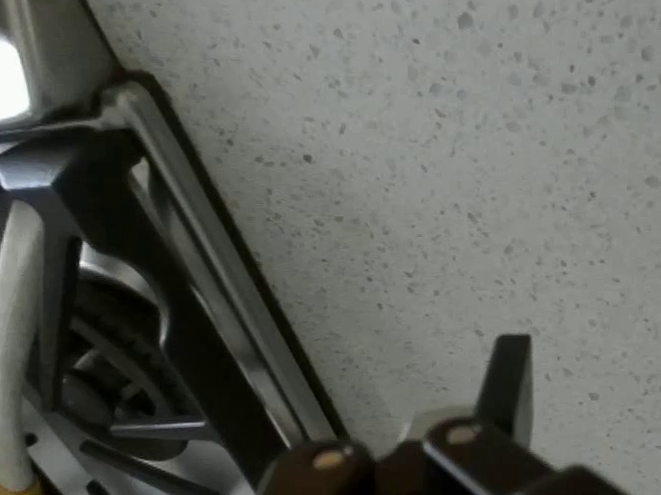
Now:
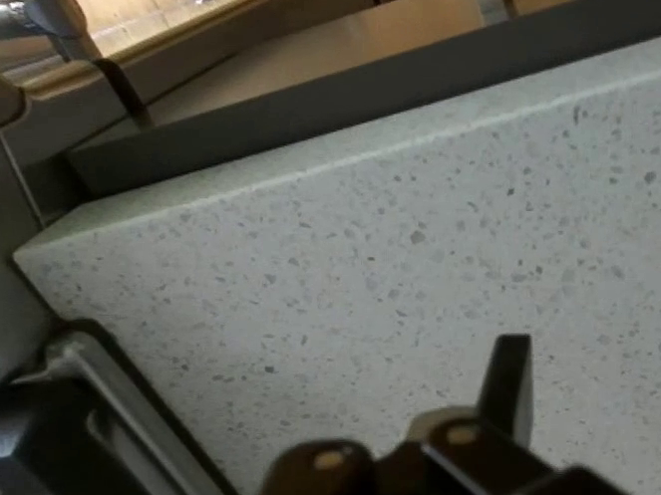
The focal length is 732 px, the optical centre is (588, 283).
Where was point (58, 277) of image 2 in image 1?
[121, 19]
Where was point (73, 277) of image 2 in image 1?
[134, 21]
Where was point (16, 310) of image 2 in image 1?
[79, 46]
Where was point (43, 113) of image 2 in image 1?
out of view
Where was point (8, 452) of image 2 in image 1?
[48, 182]
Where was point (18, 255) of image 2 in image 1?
out of view
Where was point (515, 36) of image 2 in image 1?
out of view
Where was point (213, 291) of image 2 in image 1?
[260, 58]
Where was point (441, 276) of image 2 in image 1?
[485, 73]
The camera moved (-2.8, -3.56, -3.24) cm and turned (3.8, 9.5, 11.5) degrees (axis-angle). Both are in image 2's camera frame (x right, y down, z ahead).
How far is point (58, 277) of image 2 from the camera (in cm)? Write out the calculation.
Same point in image 1: (121, 19)
Lens distortion: small
With the camera's turn undone = (121, 19) rotated by (-3.8, -9.5, -11.5) degrees = (-106, 162)
Disparity in x = -106 - 58 = -164 px
Pixels from centre = -106 - 588 = -694 px
Depth = (focal length × move right - pixels from centre × move ahead) / disparity = (732 × (-2.8) - (-694) × (-3.24)) / (-164) = (-2049.6 - 2248.56) / (-164) = -4298.16 / (-164) = 26.2 cm
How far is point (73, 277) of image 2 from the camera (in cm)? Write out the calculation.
Same point in image 1: (134, 21)
Lens distortion: small
With the camera's turn undone = (134, 21) rotated by (-3.8, -9.5, -11.5) degrees = (-90, 162)
Disparity in x = -90 - 73 = -163 px
Pixels from centre = -90 - 588 = -678 px
Depth = (focal length × move right - pixels from centre × move ahead) / disparity = (732 × (-2.8) - (-678) × (-3.24)) / (-163) = (-2049.6 - 2196.72) / (-163) = -4246.32 / (-163) = 26.1 cm
